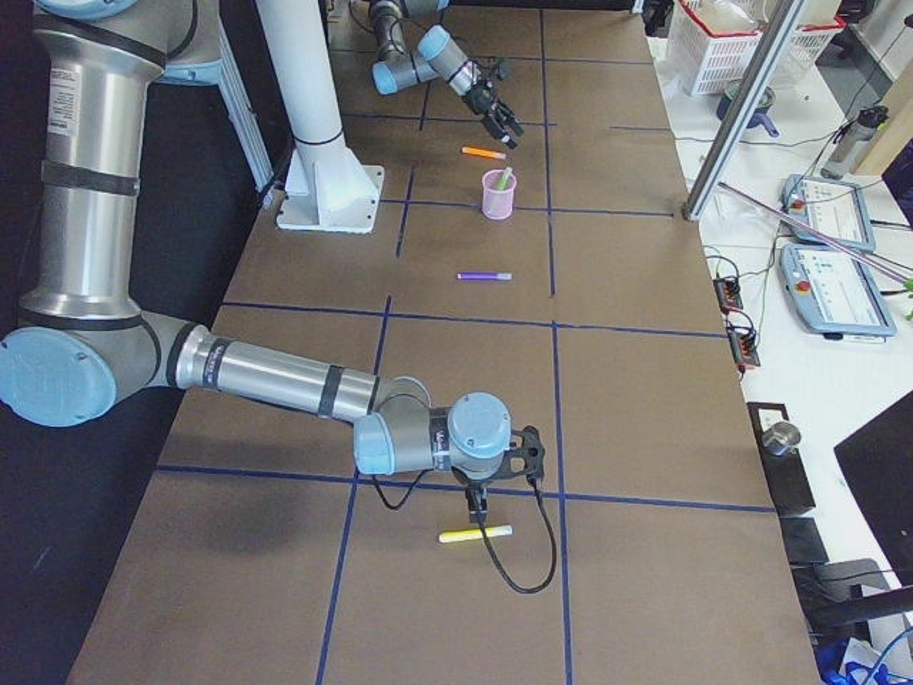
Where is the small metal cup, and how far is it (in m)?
(782, 437), 1.093 m
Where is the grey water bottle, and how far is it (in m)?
(852, 140), 1.583 m
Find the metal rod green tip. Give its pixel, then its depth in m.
(908, 283), 1.359 m
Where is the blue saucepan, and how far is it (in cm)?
(759, 120), 176.6 cm
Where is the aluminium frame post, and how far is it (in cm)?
(758, 73), 109.9 cm
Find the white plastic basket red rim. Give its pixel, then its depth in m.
(712, 44), 1.802 m
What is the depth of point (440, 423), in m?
0.64
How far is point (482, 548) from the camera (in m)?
0.95
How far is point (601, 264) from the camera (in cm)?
135.0
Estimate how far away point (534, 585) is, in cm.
90.5
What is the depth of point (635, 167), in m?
1.57
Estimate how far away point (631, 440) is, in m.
1.07
